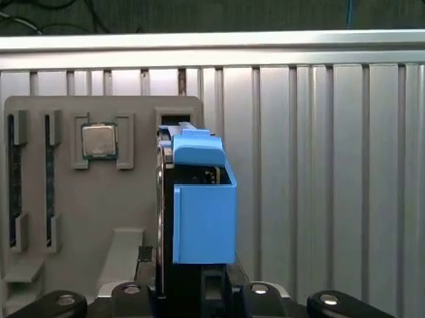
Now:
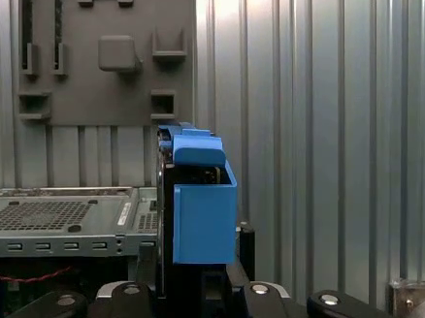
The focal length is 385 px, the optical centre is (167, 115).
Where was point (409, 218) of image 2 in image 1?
out of view
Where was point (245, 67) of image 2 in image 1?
[258, 231]
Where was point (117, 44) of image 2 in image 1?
hidden
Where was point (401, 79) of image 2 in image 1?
out of view
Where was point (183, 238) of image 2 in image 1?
moved
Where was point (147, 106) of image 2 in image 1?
hidden
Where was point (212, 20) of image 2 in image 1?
hidden
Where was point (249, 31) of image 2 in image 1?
[264, 192]
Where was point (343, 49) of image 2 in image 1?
[369, 211]
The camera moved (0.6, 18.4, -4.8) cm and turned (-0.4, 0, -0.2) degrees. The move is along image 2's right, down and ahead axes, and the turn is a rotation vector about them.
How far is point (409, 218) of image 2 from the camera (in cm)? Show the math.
Same point in image 1: out of view, so can't triangulate
Estimated depth ≈ 47.4 cm
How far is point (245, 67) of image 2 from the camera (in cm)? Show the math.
Same point in image 1: (258, 231)
Lens distortion: small
With the camera's turn undone = (258, 231) rotated by (0.4, 0, 0.2) degrees = (257, 228)
Disparity in y = 228 - 67 = 161 px
Pixels from centre = 228 - 115 = 113 px
Depth = (focal length · move down - pixels from centre · move ahead) / disparity = (385 · 18.4 - 113 · (-4.8)) / 161 = (7084 - (-542.4)) / 161 = 7626.4 / 161 = 47.4 cm
